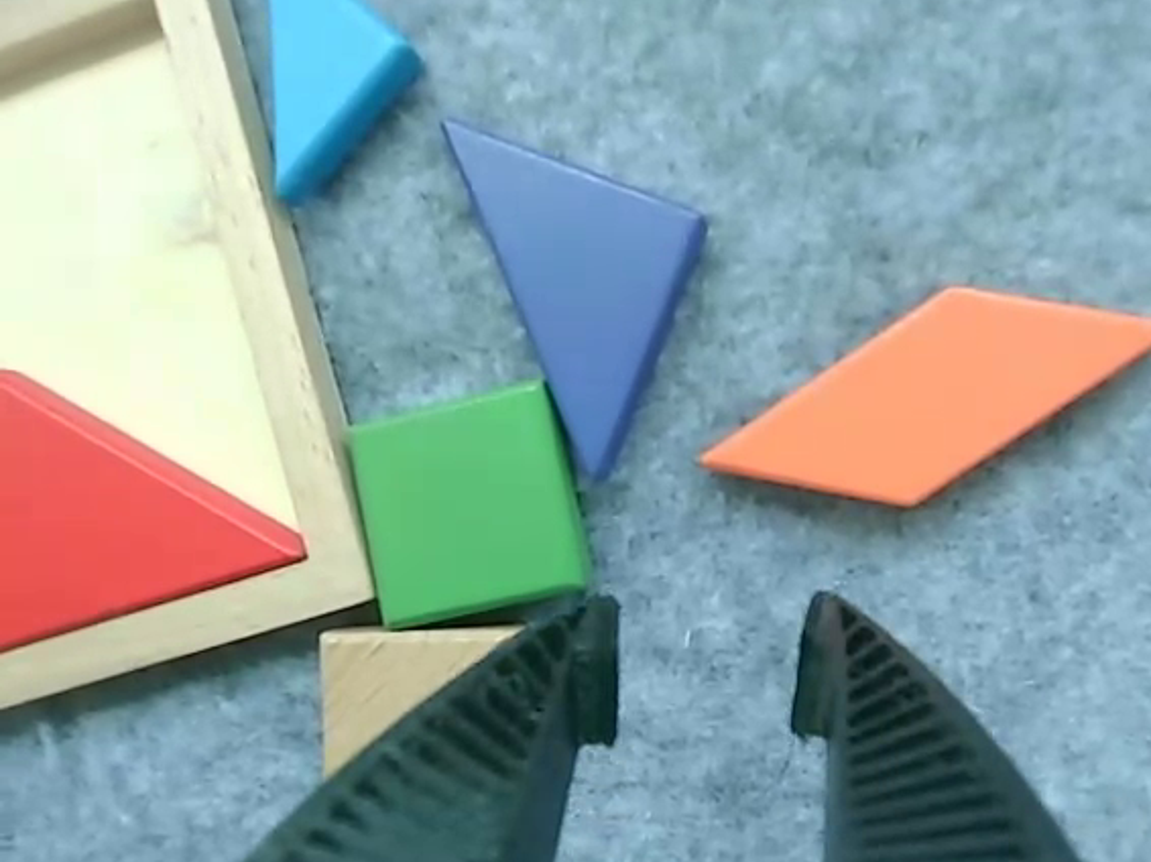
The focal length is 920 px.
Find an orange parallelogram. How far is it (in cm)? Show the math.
Location: (936, 391)
Edge pixels: (892, 324), (983, 462)
Apparent size = sqrt((983 - 892)**2 + (462 - 324)**2) = 165 px
Real size ~ 2.7 cm
Distance from the camera = focal length * real size / apparent size = 920 * 2.7 / 165 = 15.1 cm
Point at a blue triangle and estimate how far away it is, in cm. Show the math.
Location: (328, 68)
Edge pixels: (270, 82), (415, 77)
Apparent size = sqrt((415 - 270)**2 + (82 - 77)**2) = 145 px
Real size ~ 2.5 cm
Distance from the camera = focal length * real size / apparent size = 920 * 2.5 / 145 = 15.9 cm
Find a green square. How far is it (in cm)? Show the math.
Location: (470, 501)
Edge pixels: (364, 528), (574, 481)
Apparent size = sqrt((574 - 364)**2 + (528 - 481)**2) = 215 px
Real size ~ 3.7 cm
Distance from the camera = focal length * real size / apparent size = 920 * 3.7 / 215 = 15.8 cm
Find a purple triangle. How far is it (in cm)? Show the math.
Location: (580, 269)
Edge pixels: (516, 303), (706, 226)
Apparent size = sqrt((706 - 516)**2 + (303 - 226)**2) = 205 px
Real size ~ 3.5 cm
Distance from the camera = focal length * real size / apparent size = 920 * 3.5 / 205 = 15.7 cm
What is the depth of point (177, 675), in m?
0.17
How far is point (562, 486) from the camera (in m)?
0.15
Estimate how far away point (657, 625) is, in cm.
16.3
